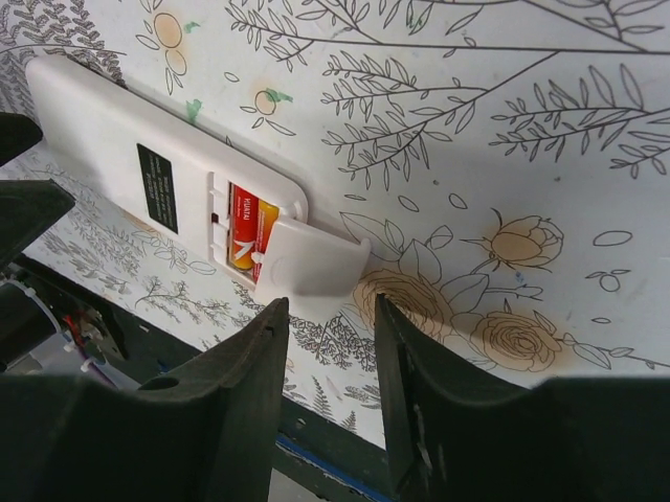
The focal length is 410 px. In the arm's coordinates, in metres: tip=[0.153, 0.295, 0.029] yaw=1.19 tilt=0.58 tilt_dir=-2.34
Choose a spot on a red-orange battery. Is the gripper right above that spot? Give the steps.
Red-orange battery: pixel (245, 203)
Going straight down, the gripper lands at: (338, 300)
Error right in the image: about -0.036 m
Error up in the image: about 0.032 m
Image right, in the arm's axes = (cos(yaw), sin(yaw)) = (cos(1.19), sin(1.19)) = (0.372, 0.928)
Image up, in the arm's axes = (-sin(yaw), cos(yaw)) = (-0.928, 0.372)
Move = error right * image right + error up * image up = -0.036 * (0.372, 0.928) + 0.032 * (-0.928, 0.372) = (-0.043, -0.022) m
Target = tip + move = (0.153, 0.295) + (-0.043, -0.022) = (0.110, 0.273) m
Length of the move = sqrt((-0.043)^2 + (-0.022)^2) = 0.048 m
Lined up (within 0.02 m)? 0.048 >= 0.02, so no
